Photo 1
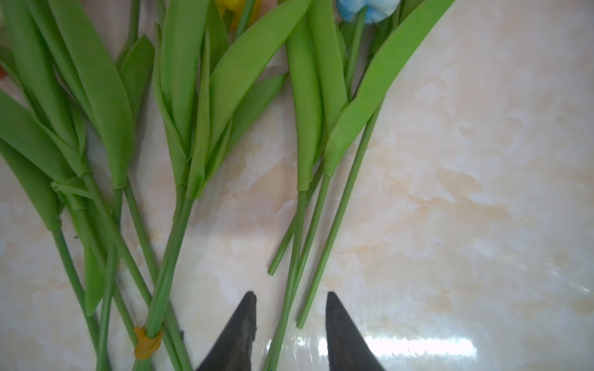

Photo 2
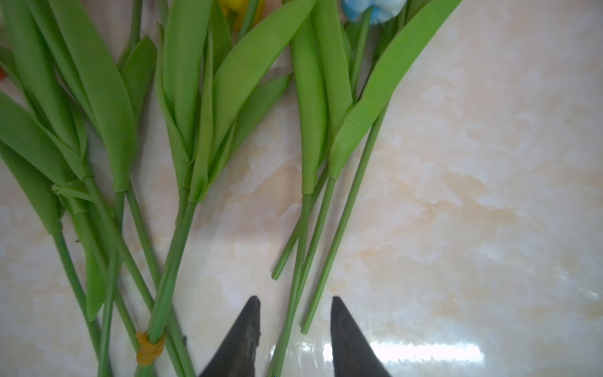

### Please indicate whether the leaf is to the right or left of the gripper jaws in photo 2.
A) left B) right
B)

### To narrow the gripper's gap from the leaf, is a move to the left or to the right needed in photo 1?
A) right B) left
A)

